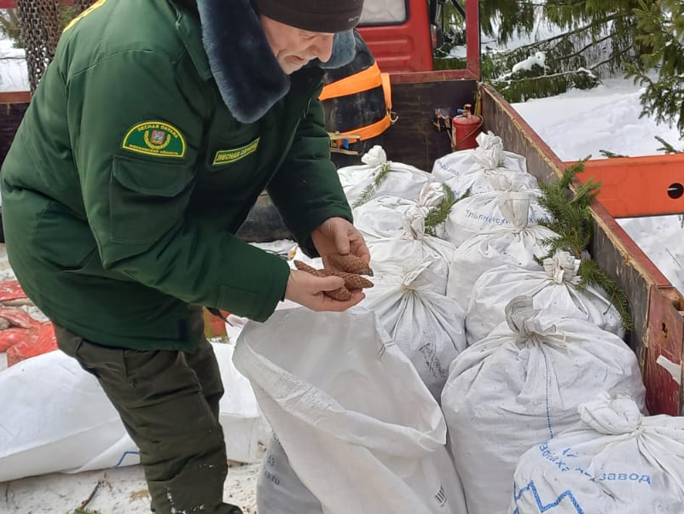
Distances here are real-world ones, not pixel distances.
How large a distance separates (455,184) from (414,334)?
1.17 meters

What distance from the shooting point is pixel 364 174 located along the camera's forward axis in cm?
357

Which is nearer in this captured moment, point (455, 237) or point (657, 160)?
point (657, 160)

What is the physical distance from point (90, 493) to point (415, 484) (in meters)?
1.26

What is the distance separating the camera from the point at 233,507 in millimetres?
1981

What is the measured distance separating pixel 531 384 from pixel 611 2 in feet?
17.3

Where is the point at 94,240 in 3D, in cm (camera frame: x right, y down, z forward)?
(-47, -3, 172)

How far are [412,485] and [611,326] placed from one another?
2.06 ft

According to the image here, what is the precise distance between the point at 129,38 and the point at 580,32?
723cm

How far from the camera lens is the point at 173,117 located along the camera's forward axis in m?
1.44

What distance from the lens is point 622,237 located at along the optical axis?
7.05 feet

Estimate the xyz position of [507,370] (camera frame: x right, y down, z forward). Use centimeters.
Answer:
(34, 23, 179)

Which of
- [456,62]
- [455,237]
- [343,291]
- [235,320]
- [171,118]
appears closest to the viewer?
[171,118]

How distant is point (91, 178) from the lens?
145 centimetres

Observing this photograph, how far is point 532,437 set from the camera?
68.1 inches

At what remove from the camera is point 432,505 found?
68.3 inches

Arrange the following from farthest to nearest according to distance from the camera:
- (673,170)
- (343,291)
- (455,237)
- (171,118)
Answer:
(455,237) > (673,170) > (343,291) > (171,118)

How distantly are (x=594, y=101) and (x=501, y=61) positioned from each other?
42.6 inches

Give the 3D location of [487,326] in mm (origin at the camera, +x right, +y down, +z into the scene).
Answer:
(364, 174, 2193)

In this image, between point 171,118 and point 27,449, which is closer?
point 171,118

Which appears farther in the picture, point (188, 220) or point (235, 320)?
point (235, 320)

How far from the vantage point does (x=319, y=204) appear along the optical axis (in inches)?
78.0

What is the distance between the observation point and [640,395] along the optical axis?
1786 millimetres
